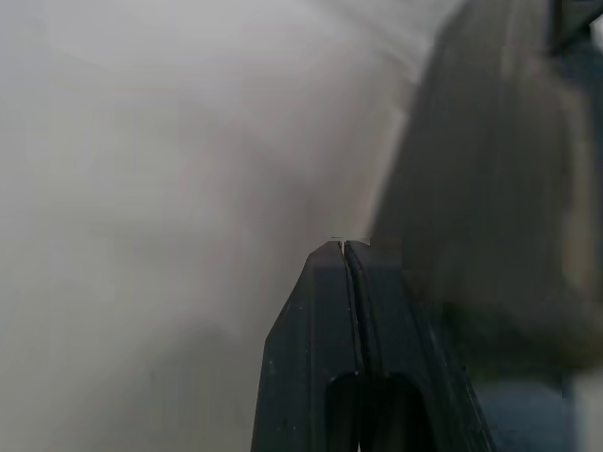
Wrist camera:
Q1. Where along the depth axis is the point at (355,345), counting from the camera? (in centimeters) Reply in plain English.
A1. Close to 6.2 cm.

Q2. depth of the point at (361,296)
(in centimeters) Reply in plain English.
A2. 6.9 cm.

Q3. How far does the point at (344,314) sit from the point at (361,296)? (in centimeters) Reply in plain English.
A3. Roughly 0.5 cm in a straight line.

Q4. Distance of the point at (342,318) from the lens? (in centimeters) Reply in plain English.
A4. I'd estimate 6.5 cm.

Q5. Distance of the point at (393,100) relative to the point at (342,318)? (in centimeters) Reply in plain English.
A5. Roughly 17.1 cm.

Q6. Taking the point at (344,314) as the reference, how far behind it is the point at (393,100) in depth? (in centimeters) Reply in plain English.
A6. Roughly 14.4 cm farther from the camera.

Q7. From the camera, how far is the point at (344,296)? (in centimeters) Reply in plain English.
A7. Estimated at 6.9 cm.

